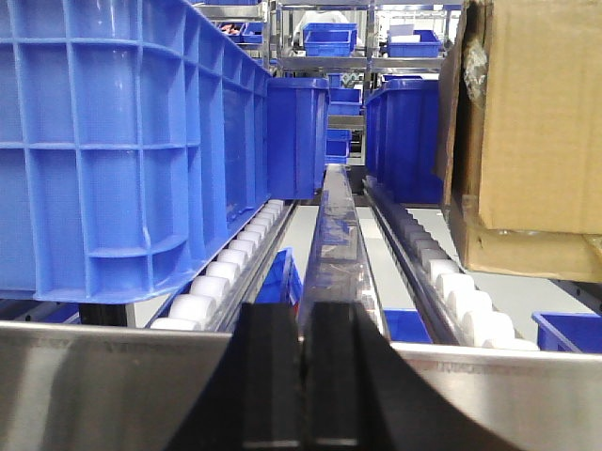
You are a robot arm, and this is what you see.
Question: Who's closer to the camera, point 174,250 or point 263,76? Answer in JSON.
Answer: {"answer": "point 174,250"}

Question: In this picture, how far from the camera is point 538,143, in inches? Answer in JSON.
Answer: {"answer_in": 12.5}

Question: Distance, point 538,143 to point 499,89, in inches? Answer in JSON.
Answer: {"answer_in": 1.8}

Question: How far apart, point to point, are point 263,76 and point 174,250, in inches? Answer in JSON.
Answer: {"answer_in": 14.3}

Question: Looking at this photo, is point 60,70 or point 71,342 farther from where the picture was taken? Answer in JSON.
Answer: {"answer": "point 60,70"}

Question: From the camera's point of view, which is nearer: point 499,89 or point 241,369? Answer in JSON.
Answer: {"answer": "point 241,369"}

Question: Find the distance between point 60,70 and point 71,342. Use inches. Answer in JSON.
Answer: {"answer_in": 5.0}

